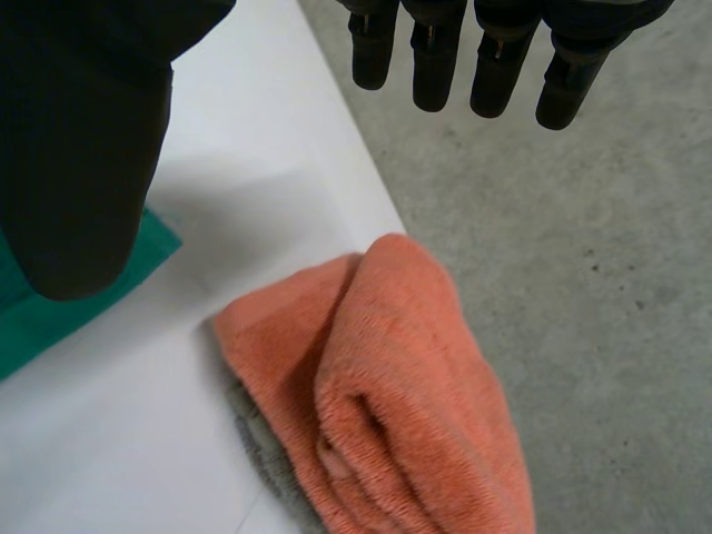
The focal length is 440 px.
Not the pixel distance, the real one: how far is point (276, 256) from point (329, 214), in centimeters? Approximately 11.3 centimeters.
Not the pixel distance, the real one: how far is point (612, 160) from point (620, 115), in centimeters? Approximately 5.1 centimeters.
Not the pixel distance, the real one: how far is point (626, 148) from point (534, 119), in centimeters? Approximately 10.8 centimeters.
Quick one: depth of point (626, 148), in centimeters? It's roughly 49.9 centimeters from the lens.
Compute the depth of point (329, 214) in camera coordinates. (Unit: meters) Depth: 0.423 meters.
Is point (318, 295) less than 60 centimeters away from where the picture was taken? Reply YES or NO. YES
